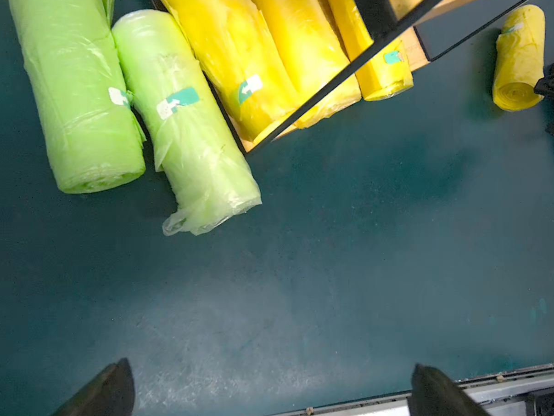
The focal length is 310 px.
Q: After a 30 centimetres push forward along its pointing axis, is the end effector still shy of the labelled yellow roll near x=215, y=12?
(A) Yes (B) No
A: (B) No
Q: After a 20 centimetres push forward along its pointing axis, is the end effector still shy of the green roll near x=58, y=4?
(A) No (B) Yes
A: (A) No
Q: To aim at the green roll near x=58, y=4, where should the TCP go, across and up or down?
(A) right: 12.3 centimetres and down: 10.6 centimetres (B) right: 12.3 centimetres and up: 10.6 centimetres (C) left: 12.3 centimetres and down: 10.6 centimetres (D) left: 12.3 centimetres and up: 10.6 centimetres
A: (D) left: 12.3 centimetres and up: 10.6 centimetres
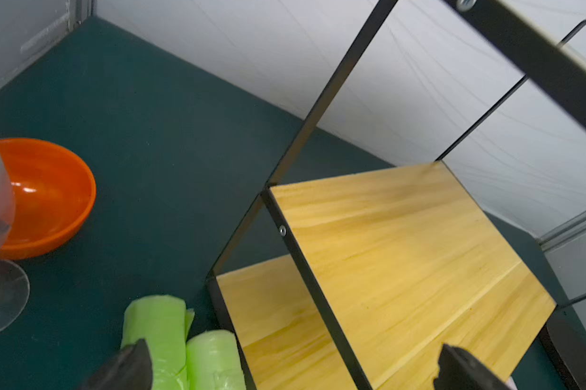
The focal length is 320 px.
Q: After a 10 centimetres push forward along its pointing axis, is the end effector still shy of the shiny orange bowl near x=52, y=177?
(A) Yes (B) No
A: (A) Yes
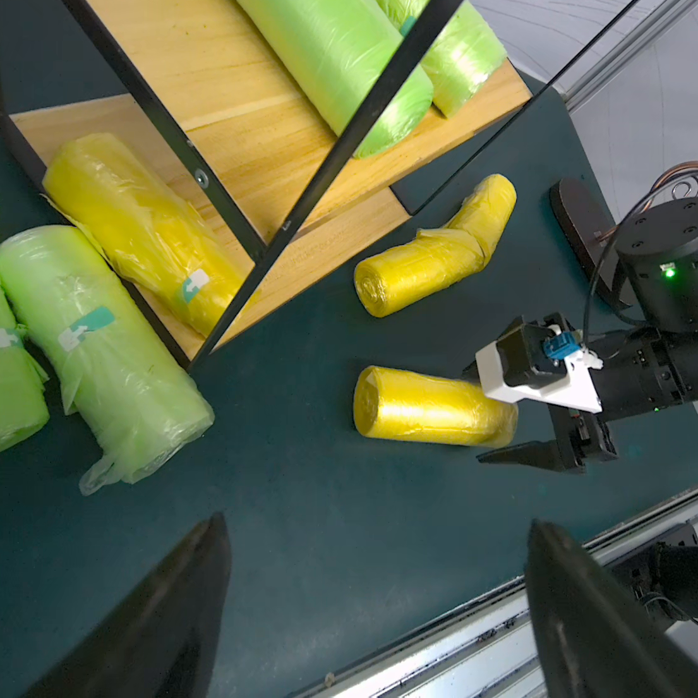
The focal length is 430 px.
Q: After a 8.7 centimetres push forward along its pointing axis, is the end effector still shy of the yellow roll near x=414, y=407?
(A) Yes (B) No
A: (A) Yes
